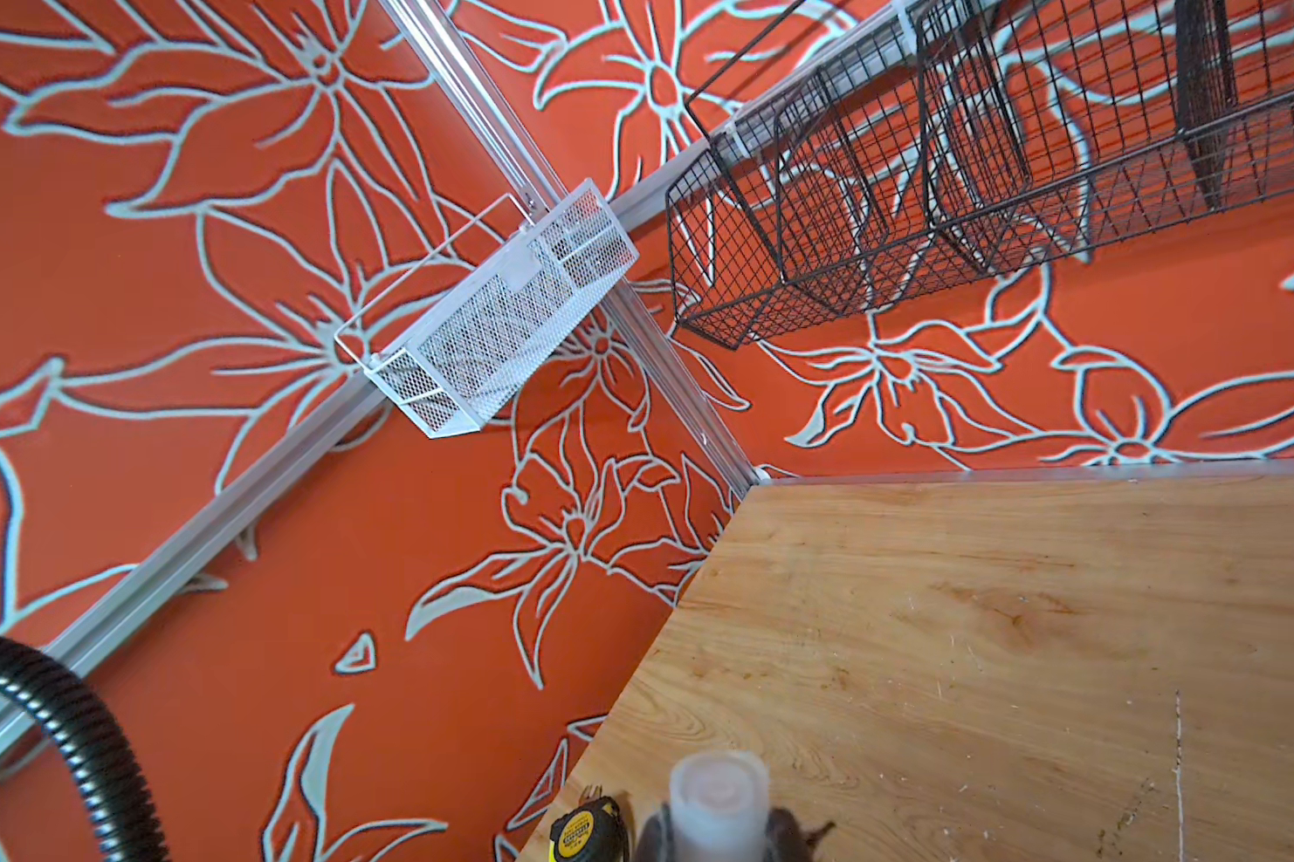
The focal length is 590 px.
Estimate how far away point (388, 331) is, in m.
0.603
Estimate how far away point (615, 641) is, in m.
0.782
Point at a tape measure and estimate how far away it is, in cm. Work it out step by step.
Location: (591, 834)
Edges: (547, 860), (626, 829)
Size in pixels = sqrt((626 - 547)^2 + (860 - 829)^2) = 85 px
True size ≈ 7.8 cm
Distance from the camera = focal length * true size / size in pixels = 590 * 7.8 / 85 = 54.1 cm
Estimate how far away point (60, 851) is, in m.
0.451
